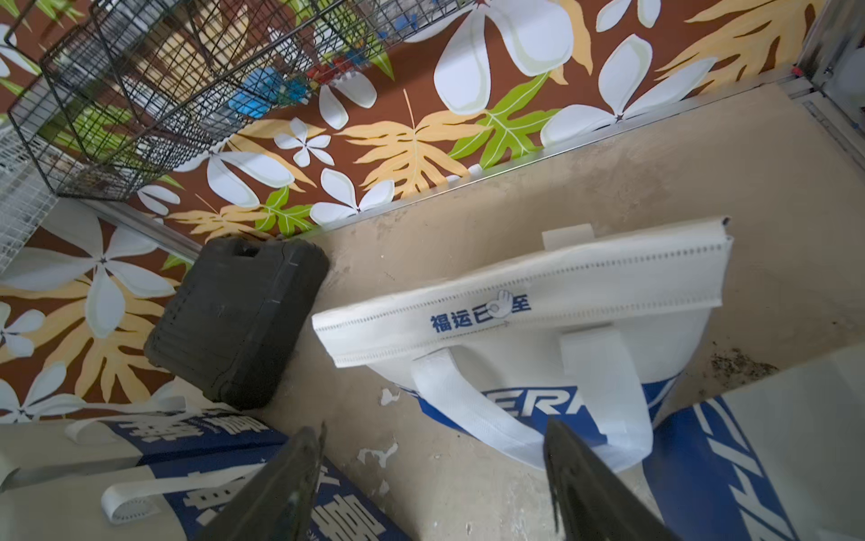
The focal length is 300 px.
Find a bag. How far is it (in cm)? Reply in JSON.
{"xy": [590, 316], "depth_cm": 14.2}
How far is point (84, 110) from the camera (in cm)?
45.3
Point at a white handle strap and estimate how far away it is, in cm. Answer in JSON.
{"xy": [127, 504], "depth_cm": 21.6}
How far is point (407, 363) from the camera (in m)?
0.18
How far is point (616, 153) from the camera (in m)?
0.44
